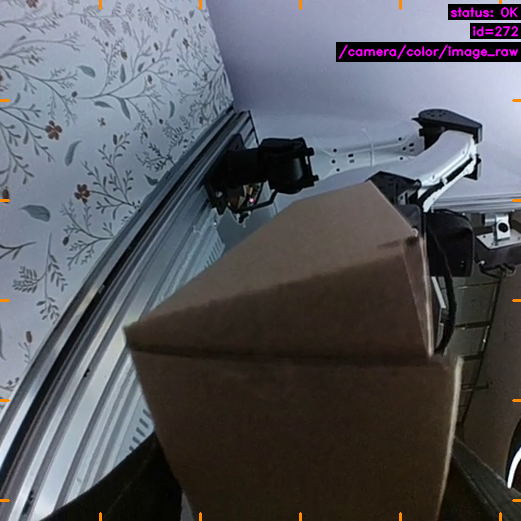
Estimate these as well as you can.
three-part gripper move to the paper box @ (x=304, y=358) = right: 0.0 inches; up: 2.0 inches; back: 0.8 inches
